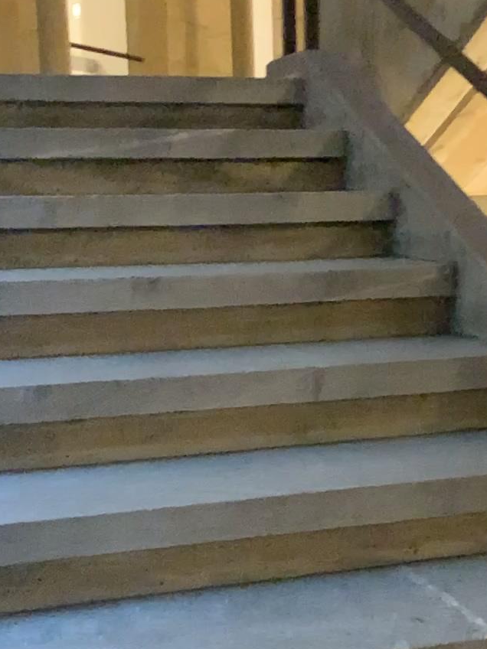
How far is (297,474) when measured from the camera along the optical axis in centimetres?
201

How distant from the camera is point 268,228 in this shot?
2915 millimetres

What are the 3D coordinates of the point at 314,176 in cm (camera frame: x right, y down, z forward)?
(18, -36, 307)

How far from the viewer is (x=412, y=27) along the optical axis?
2952mm

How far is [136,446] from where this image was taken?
2161 millimetres

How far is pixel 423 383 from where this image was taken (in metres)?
2.30

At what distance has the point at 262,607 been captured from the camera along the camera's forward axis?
1812 mm

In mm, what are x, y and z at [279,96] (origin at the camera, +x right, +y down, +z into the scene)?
(101, -611, 3385)

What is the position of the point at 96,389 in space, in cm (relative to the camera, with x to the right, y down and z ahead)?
(-26, 12, 218)

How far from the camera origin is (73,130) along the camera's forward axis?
3.08 metres

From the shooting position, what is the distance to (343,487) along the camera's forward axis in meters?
1.96

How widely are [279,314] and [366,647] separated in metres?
1.05

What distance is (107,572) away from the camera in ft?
6.09
